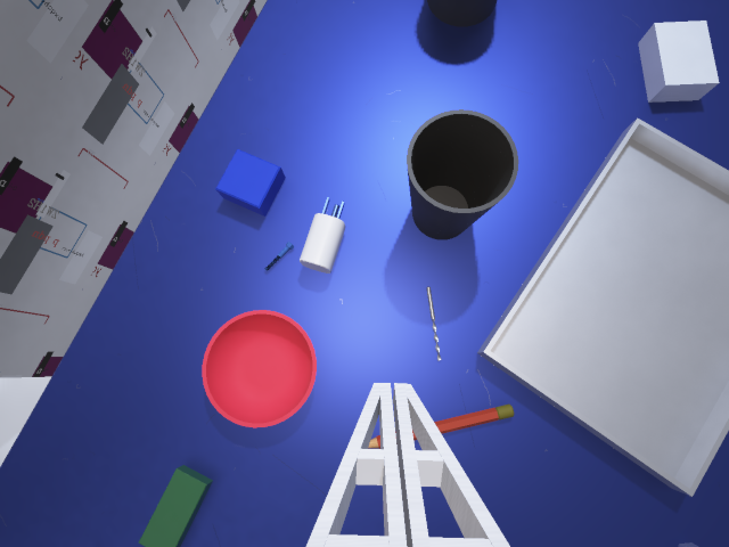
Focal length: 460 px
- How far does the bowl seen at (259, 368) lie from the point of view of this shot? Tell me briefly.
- 37 cm.
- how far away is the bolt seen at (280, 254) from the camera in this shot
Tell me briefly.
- 39 cm.
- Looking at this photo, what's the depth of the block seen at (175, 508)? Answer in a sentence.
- Its depth is about 34 cm.
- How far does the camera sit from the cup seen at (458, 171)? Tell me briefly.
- Estimated at 37 cm.
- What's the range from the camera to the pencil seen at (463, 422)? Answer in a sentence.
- It's 35 cm away.
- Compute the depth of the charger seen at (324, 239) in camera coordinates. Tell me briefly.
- Roughly 36 cm.
